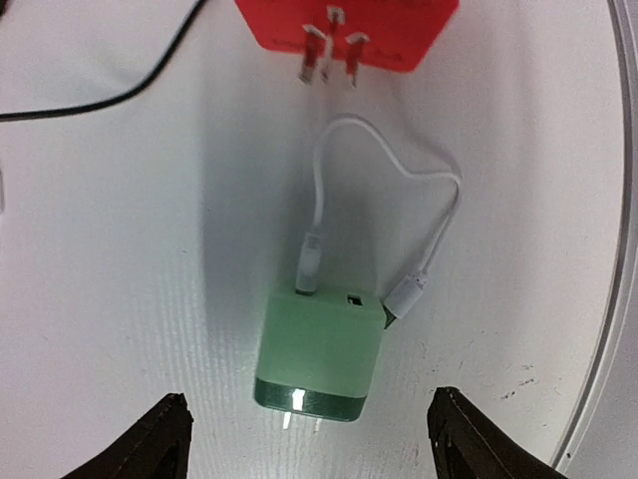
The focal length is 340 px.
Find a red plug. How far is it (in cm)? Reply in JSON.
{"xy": [389, 35], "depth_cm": 8.7}
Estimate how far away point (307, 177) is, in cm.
12.6
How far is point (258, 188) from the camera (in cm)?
12.8
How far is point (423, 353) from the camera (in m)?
0.13
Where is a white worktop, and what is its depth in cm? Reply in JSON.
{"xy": [120, 249], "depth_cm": 13.6}
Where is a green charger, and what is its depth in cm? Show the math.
Location: (317, 349)
Opposite edges: (261, 341), (375, 362)
Apparent span = √((375 − 261)² + (362 − 341)²) = 116 px
Physical span ≈ 3.9 cm
Depth = focal length × physical span ÷ apparent span = 340 × 3.9 ÷ 116 = 11.4 cm
